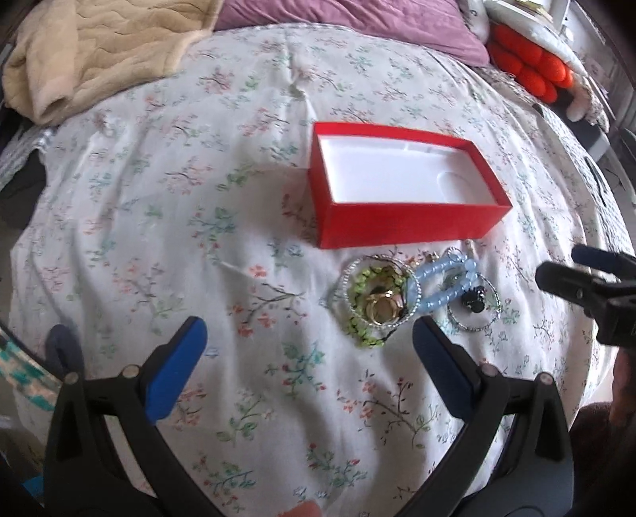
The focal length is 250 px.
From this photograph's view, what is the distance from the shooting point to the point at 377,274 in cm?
19.3

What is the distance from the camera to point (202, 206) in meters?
0.201

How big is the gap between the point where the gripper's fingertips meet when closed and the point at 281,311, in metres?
0.045

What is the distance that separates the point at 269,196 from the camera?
0.207 m

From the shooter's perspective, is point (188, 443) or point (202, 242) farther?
point (202, 242)

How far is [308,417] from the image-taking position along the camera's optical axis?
0.454 ft

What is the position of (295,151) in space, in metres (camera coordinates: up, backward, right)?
(0.103, -0.240, -0.013)

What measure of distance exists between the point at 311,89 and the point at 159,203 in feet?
0.812

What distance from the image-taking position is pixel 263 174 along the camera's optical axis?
217mm

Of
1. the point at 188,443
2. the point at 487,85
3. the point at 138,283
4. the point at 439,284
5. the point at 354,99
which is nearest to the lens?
the point at 188,443

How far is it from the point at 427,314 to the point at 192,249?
0.659 feet

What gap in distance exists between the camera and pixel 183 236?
190 mm

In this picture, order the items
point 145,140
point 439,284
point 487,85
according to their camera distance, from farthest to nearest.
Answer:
point 487,85
point 145,140
point 439,284

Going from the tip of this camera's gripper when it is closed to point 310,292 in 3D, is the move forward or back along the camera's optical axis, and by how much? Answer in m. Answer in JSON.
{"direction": "forward", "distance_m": 0.050}

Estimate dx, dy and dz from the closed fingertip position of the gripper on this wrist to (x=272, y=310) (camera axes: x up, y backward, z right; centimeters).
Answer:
(-0.7, -4.0, -2.5)

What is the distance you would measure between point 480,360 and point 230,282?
0.225 meters

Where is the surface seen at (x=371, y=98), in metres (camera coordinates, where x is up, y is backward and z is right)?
(0.220, -0.296, 0.092)

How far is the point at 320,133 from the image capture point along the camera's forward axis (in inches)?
7.73

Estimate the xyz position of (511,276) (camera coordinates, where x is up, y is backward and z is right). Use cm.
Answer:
(-2.8, -19.7, 22.2)

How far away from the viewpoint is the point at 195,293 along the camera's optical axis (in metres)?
0.171

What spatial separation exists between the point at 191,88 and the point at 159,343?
0.349 m

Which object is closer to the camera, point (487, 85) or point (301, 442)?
point (301, 442)

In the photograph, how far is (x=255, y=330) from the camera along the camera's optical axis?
0.538 ft

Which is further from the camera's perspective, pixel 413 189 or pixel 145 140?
pixel 145 140

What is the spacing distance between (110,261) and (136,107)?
0.909ft

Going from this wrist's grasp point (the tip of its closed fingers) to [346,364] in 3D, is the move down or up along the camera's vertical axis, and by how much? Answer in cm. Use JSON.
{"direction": "down", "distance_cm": 4.7}

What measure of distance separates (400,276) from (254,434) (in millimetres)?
166
